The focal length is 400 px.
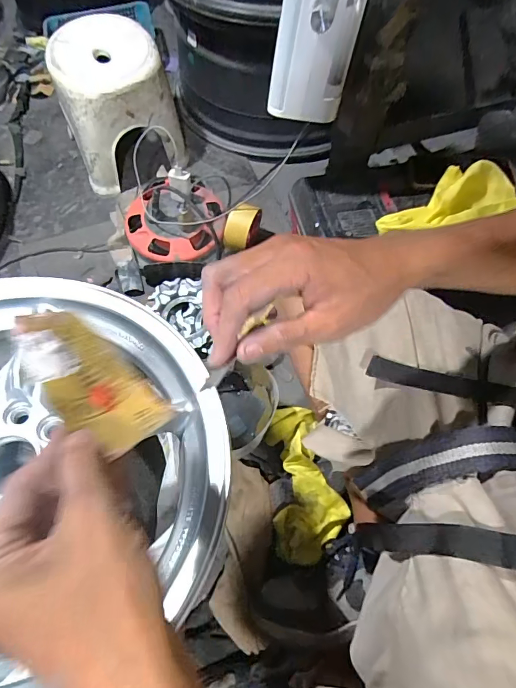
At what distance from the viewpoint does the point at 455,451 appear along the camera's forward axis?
0.364 meters

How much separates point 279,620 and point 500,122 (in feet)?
2.872

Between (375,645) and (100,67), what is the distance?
100.1 cm

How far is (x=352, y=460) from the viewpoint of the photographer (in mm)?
470

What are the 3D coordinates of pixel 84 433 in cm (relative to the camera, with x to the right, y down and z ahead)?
(-10.1, 5.2, 21.9)

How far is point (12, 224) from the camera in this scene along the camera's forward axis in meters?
0.846

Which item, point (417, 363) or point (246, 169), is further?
point (246, 169)

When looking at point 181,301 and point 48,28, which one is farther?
point 48,28

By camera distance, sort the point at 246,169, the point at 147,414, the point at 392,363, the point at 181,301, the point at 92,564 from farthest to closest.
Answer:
the point at 246,169, the point at 181,301, the point at 392,363, the point at 147,414, the point at 92,564

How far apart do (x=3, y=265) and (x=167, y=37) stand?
2.800ft

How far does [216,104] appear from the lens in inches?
35.95

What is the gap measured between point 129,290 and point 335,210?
414 millimetres

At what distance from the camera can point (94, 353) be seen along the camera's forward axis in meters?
0.265

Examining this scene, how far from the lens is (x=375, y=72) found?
24.42 inches

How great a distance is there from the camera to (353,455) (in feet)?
1.545

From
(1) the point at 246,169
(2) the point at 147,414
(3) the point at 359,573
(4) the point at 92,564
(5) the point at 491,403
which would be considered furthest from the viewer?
(1) the point at 246,169

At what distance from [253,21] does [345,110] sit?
25.4 centimetres

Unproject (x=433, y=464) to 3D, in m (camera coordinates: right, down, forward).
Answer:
(0.149, 0.107, 0.373)

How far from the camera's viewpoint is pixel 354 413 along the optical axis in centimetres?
47.8

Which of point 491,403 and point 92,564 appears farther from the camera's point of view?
point 491,403

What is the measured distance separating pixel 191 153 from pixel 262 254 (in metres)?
0.808

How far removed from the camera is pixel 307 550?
595 millimetres

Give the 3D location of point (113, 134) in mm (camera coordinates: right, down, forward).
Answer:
(-302, -425, 792)
